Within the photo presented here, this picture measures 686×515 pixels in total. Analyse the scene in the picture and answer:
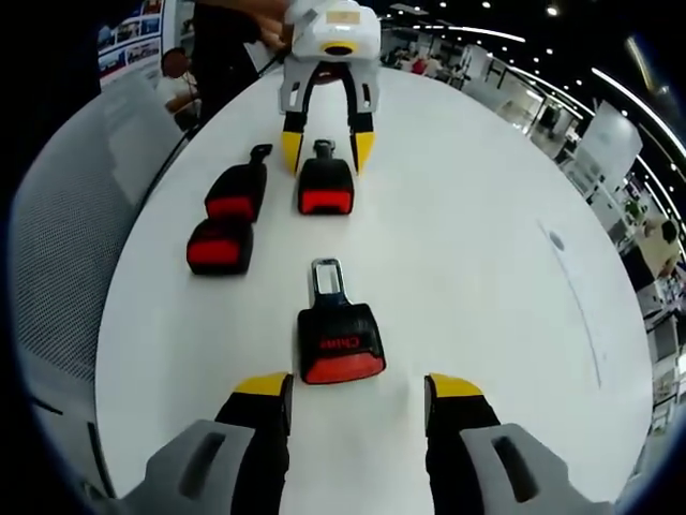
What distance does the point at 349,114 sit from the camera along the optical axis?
0.665 ft

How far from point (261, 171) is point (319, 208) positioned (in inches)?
3.08

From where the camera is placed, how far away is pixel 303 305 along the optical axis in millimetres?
163

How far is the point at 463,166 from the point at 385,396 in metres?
0.358

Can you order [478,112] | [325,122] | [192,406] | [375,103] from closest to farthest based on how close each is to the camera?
1. [192,406]
2. [375,103]
3. [325,122]
4. [478,112]

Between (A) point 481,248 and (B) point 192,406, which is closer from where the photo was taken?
(B) point 192,406

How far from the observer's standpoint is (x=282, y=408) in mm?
73

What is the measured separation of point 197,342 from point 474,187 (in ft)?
1.251

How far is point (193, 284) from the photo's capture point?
0.516 feet

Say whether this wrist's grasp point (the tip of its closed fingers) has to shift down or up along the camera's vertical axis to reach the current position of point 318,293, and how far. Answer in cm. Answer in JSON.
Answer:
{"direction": "up", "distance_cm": 4.2}

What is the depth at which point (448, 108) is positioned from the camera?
575 mm

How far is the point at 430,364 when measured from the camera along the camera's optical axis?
149 millimetres

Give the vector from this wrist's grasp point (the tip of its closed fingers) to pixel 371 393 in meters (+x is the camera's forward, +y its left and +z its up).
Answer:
(0.009, -0.010, -0.022)

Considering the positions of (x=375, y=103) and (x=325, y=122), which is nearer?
(x=375, y=103)

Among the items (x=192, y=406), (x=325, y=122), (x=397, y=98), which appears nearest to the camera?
(x=192, y=406)

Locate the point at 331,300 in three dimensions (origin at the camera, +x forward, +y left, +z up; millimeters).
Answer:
(147, 12, -22)

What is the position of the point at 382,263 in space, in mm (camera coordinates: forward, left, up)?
(193, -27, 3)

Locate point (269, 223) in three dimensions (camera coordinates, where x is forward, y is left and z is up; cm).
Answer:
(20.1, 7.6, 4.0)

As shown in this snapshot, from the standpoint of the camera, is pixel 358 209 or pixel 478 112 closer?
pixel 358 209

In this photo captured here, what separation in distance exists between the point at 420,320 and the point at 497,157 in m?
0.474

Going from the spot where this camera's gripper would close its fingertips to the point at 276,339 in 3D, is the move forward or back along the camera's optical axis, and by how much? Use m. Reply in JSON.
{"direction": "forward", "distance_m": 0.021}

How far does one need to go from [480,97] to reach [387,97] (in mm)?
1022

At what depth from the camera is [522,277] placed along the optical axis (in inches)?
8.23

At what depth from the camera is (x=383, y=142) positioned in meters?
0.323

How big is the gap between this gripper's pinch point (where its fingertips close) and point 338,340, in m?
0.023

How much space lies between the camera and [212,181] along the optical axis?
0.228m

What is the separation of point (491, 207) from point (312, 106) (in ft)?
1.327
